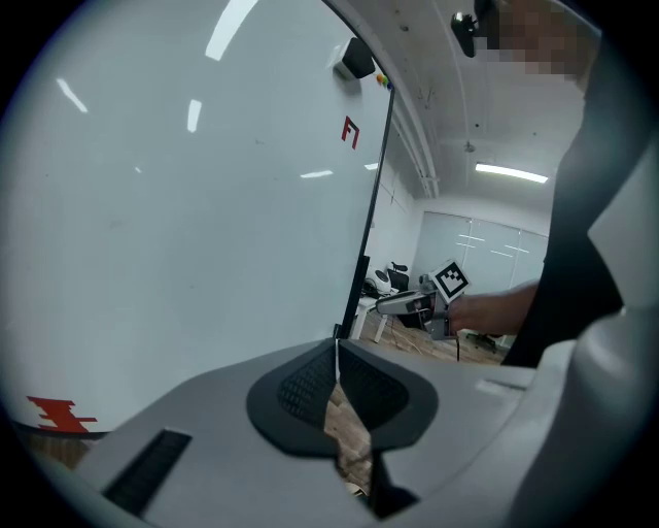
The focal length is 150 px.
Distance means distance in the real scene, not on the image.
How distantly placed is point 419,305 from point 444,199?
12.815ft

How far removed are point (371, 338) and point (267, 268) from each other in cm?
218.7

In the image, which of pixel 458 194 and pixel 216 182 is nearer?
pixel 216 182

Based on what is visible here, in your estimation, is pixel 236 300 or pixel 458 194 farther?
pixel 458 194

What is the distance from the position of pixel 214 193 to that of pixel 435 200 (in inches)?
162.61

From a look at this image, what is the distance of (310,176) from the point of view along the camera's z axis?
0.225 metres

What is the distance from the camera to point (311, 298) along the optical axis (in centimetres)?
30.2

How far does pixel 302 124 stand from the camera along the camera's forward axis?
18.4 centimetres

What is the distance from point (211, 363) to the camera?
0.170 meters

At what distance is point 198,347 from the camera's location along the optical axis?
15.4 centimetres

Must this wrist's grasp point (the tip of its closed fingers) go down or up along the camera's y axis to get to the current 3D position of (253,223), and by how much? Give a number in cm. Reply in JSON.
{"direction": "up", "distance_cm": 10.4}

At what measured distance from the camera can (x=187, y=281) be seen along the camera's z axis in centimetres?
13.7

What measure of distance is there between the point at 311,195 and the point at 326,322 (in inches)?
11.15

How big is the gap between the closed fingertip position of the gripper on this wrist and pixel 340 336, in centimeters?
36.0

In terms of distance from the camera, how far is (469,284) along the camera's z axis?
24.6 cm

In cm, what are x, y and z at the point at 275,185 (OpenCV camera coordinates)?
(-7.5, -10.5, 18.8)

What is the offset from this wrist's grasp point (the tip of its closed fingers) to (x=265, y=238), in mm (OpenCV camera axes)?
(-98, -87, 90)

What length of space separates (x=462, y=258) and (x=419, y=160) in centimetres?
219.6

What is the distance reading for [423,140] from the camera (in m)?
1.561

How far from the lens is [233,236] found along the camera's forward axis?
167 mm

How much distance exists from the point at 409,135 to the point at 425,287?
2288mm

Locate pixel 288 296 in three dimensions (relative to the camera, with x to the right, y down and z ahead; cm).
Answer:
(-7.2, 5.6, 25.6)

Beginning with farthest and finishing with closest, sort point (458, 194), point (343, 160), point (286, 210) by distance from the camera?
1. point (458, 194)
2. point (343, 160)
3. point (286, 210)

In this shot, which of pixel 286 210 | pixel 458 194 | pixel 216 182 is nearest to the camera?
pixel 216 182

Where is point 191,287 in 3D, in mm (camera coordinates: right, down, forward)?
(-160, 27, 140)

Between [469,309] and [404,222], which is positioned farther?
[404,222]

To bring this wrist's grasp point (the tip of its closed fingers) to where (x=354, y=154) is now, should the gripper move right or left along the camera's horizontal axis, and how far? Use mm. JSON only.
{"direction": "right", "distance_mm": 41}
